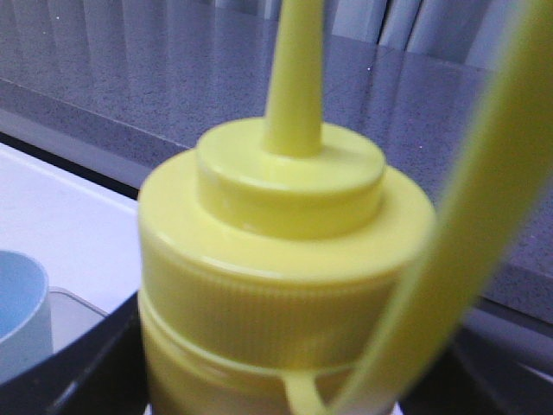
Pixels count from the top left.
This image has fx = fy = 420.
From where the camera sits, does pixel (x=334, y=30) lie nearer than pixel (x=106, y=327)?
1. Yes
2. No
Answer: 2.
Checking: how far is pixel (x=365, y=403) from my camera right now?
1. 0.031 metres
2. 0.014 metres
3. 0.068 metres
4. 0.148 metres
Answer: 3.
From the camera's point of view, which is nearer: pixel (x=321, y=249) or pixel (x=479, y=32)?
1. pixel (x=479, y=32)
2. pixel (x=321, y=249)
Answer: 2.
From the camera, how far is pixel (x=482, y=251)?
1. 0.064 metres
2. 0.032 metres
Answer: 1.
